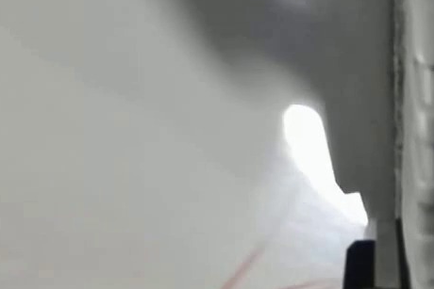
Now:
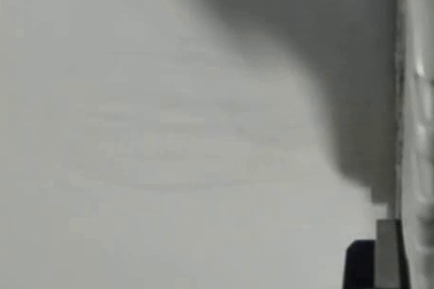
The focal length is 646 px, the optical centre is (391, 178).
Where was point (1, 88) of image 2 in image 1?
out of view
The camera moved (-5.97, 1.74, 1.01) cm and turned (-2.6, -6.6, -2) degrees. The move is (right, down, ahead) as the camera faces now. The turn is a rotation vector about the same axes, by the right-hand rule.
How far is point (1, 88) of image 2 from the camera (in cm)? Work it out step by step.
In image 1: out of view, so can't triangulate
Estimated depth ~ 14.9 cm
